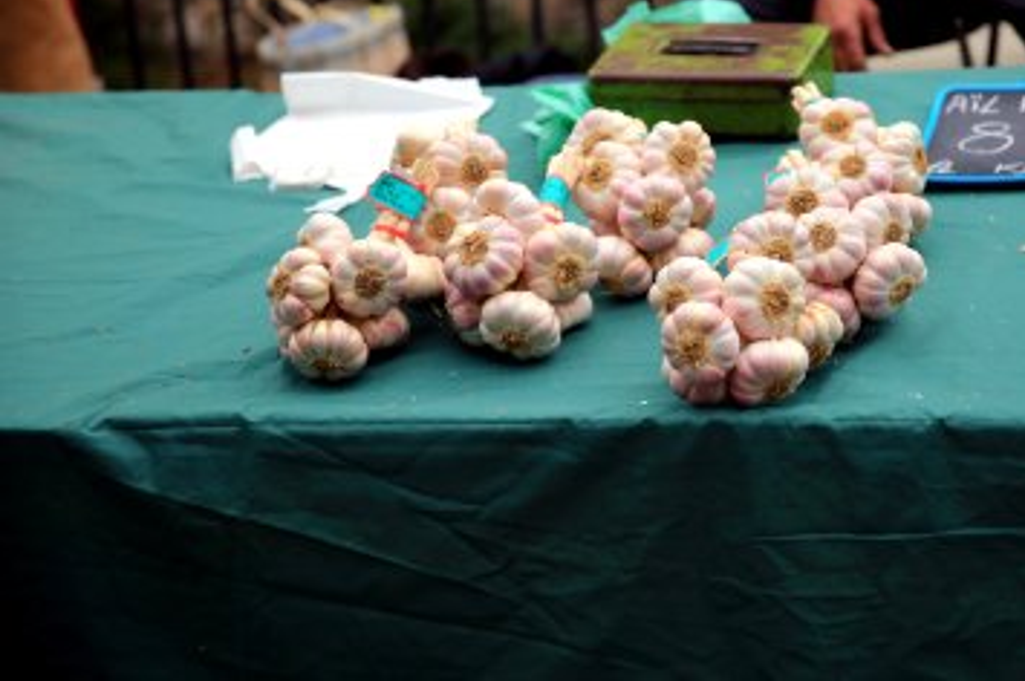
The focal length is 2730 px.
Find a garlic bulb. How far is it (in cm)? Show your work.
Position in the image: (804, 191)
Endpoints: (763, 197), (841, 191)
Size in pixels = sqrt((841 - 763)^2 + (197 - 191)^2) = 78 px
True size: about 5.8 cm
Depth = focal length * true size / size in pixels = 2730 * 5.8 / 78 = 203.0 cm
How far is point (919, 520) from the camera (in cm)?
190.3
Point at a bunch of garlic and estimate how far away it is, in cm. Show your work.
Position in the image: (498, 246)
Endpoints: (414, 137), (558, 344)
Size in pixels = sqrt((558 - 414)^2 + (344 - 137)^2) = 252 px
True size: about 18.3 cm
Depth = focal length * true size / size in pixels = 2730 * 18.3 / 252 = 198.2 cm
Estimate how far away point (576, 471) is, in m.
1.91
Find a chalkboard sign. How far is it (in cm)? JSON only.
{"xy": [1014, 131], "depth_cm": 239.3}
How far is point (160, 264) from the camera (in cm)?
223.9
